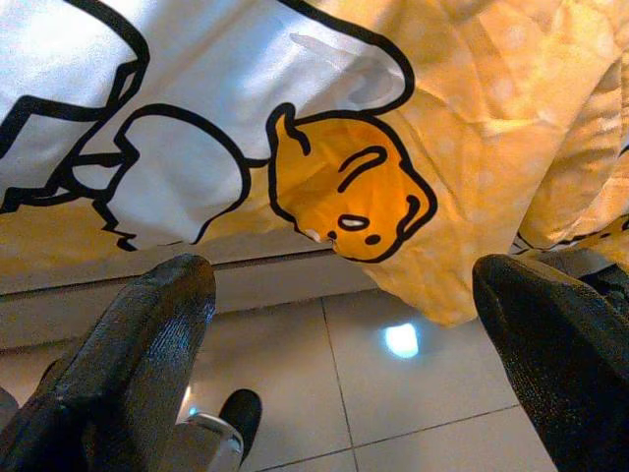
Query: Which is farther out, the spot at (494, 430) or the spot at (178, 168)?
Result: spot at (494, 430)
Query: Tell me how far into the scene the spot at (486, 427) sits, measured from the camera. (in m) No need to be exact. Just the number.
Result: 0.69
Query: Report the depth value at the spot at (394, 36). (in m) No need to be exact. Just the number.
Result: 0.22
